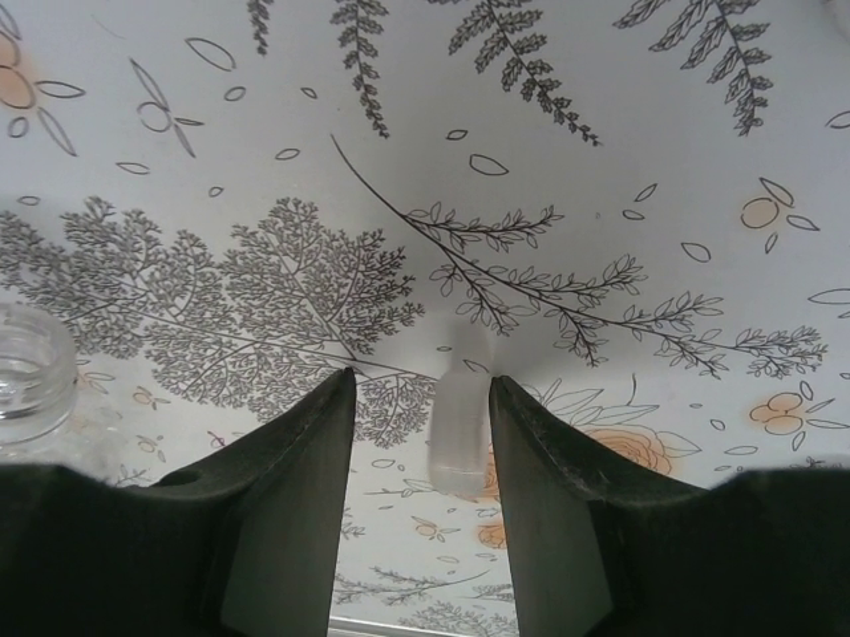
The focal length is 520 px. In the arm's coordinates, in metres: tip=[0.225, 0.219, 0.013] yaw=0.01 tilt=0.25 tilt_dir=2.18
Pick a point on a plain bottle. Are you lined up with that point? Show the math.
Plain bottle: pixel (460, 431)
Spot straight below the gripper: (423, 375)
Offset right in the image ≈ 0.013 m
Offset up in the image ≈ -0.015 m
Image right, in the arm's axes = (cos(yaw), sin(yaw)) = (cos(0.01), sin(0.01)) = (1.000, 0.010)
Image up, in the arm's axes = (-sin(yaw), cos(yaw)) = (-0.010, 1.000)
Move = offset right * image right + offset up * image up = 0.013 * (1.000, 0.010) + (-0.015) * (-0.010, 1.000) = (0.013, -0.015) m
Goal = tip + move = (0.225, 0.219) + (0.013, -0.015) = (0.238, 0.204) m
Distance to move = sqrt(0.013^2 + (-0.015)^2) = 0.01985 m
Lined up (within 0.02 m)? 0.01985 < 0.02, so yes
